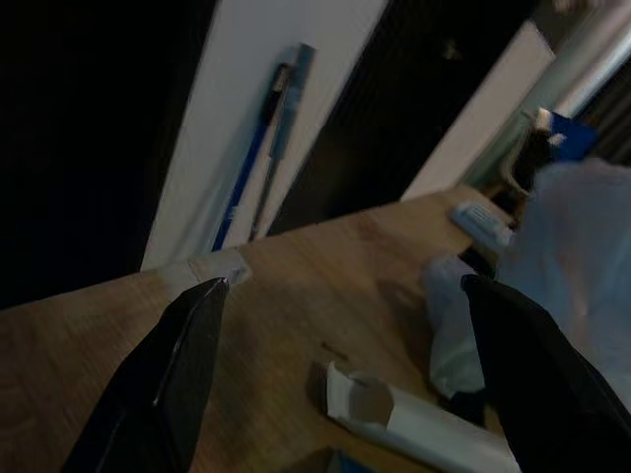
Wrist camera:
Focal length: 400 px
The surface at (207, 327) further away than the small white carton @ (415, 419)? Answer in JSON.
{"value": false}

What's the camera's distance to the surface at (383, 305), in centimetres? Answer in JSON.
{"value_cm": 28.6}

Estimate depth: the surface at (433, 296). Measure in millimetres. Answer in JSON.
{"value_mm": 295}

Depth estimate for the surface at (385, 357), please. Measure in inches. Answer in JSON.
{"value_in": 9.8}

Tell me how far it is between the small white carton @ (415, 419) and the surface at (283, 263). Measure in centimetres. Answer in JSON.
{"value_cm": 12.5}

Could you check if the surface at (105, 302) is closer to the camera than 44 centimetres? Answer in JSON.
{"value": true}

